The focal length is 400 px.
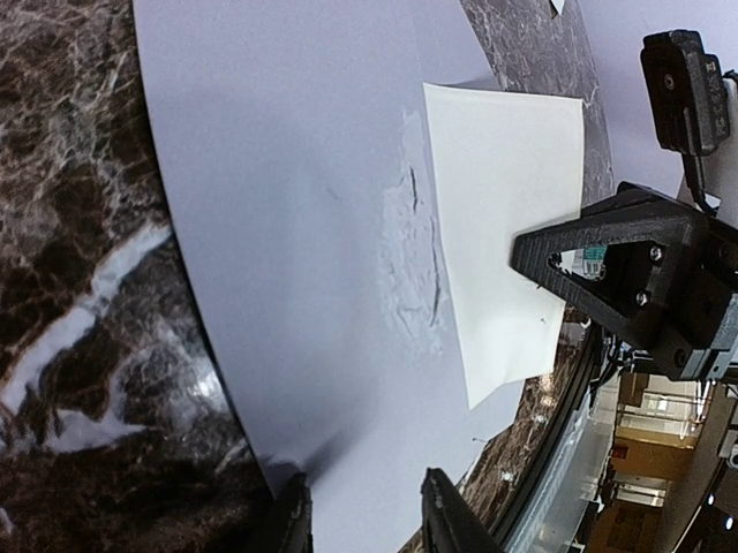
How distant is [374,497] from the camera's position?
11.7 centimetres

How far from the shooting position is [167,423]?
0.227ft

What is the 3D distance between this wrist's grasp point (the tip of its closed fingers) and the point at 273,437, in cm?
2.8

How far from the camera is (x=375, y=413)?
11.5 centimetres

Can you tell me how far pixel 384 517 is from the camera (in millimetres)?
122

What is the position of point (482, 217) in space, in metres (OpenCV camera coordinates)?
(0.047, -0.023, 0.145)

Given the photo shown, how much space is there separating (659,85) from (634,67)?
488 millimetres

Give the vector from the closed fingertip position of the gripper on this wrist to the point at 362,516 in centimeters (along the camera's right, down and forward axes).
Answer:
(-0.1, 2.4, 2.1)

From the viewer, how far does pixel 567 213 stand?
14.6cm

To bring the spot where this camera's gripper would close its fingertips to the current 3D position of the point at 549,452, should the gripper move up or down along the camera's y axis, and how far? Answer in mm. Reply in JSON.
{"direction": "down", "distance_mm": 93}

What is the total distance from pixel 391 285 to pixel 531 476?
0.23 meters

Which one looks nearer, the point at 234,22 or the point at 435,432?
the point at 234,22

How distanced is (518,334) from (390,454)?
0.08 metres

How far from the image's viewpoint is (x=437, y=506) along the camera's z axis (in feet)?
0.24

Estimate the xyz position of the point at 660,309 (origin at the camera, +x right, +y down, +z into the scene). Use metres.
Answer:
(0.130, 0.013, 0.137)

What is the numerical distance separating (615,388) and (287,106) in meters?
0.77

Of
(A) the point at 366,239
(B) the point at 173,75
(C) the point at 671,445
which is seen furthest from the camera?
(C) the point at 671,445

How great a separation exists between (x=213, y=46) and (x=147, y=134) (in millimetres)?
25

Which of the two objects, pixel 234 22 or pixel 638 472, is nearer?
pixel 234 22

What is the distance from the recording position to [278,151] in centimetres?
8.6

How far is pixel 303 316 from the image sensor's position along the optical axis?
94 mm

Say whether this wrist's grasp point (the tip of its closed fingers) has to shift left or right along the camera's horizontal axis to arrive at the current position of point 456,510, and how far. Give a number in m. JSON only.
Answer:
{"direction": "right", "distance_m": 0.017}

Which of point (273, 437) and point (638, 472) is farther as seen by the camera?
point (638, 472)

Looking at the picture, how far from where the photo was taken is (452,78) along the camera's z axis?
5.48 inches

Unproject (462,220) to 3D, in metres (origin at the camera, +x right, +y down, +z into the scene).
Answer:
(0.038, -0.021, 0.141)

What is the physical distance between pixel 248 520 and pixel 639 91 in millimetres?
686

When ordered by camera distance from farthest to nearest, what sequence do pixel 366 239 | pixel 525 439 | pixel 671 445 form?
pixel 671 445
pixel 525 439
pixel 366 239
